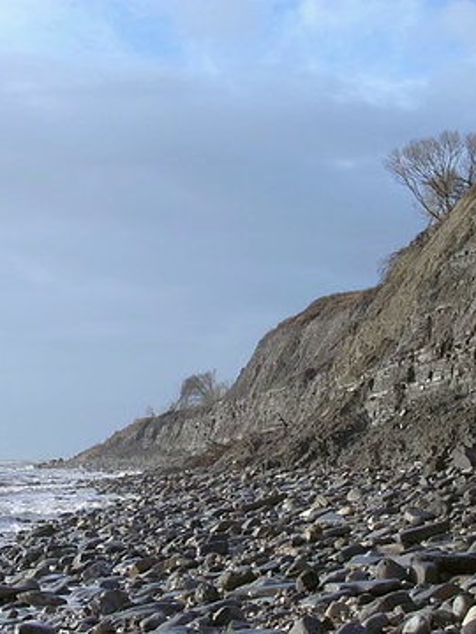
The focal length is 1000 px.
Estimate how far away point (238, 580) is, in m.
8.562
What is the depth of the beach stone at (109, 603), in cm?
833.6
